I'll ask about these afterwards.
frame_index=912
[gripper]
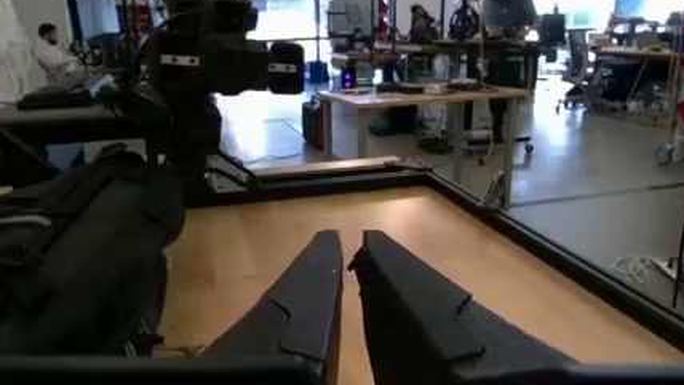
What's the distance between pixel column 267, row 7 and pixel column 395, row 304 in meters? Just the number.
5.186
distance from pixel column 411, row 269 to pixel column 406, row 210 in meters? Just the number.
0.665
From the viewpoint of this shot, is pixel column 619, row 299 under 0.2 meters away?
No.
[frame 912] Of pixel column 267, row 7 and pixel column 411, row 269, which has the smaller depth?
pixel column 411, row 269
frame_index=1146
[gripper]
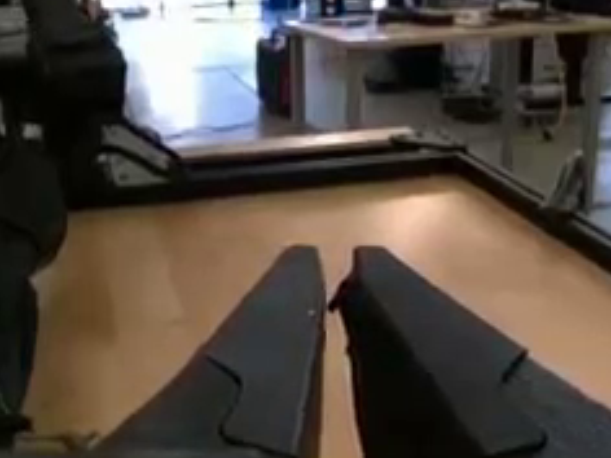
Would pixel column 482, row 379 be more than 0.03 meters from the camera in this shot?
Yes.
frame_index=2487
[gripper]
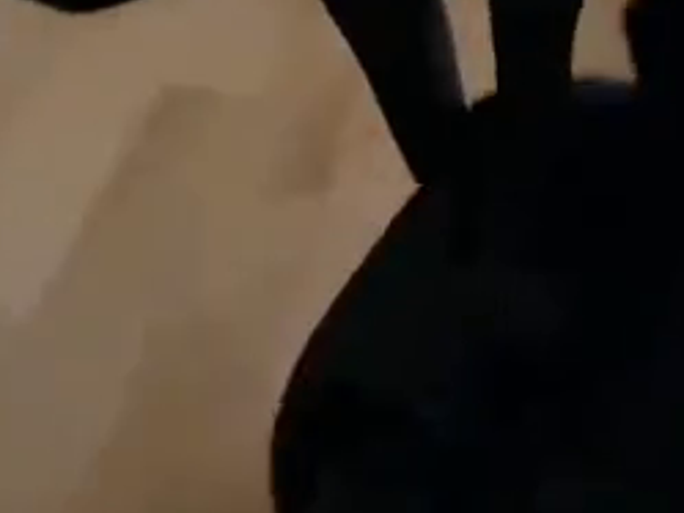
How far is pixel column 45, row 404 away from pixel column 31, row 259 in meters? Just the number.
0.064
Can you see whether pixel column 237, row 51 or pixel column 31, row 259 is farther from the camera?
pixel column 237, row 51
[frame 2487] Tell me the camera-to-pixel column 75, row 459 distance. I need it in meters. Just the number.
0.282
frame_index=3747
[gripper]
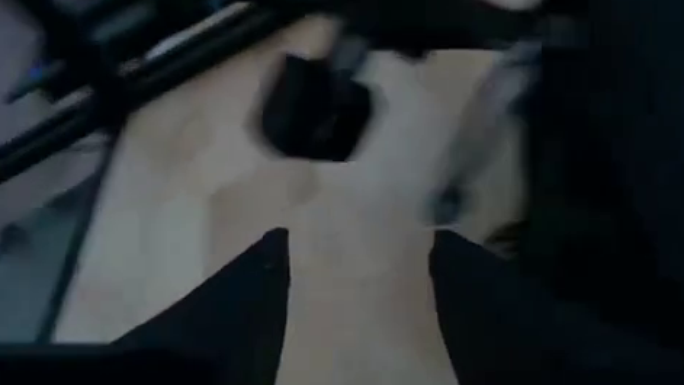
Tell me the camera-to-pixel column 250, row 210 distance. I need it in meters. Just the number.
0.319
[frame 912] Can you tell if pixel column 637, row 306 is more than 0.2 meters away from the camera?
Yes.
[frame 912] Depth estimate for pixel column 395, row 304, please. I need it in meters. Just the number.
0.077
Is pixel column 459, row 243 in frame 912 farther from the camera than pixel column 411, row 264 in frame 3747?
Yes.
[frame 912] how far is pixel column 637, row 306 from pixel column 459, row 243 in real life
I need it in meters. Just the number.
0.200
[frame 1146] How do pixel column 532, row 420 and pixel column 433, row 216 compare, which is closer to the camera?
pixel column 532, row 420
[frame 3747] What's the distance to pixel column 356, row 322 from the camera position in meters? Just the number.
0.228
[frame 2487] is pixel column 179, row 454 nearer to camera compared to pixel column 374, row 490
No.
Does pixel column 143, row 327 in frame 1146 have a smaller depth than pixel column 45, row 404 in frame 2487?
No.
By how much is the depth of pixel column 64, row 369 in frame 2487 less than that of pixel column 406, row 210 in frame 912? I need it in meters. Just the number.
0.445
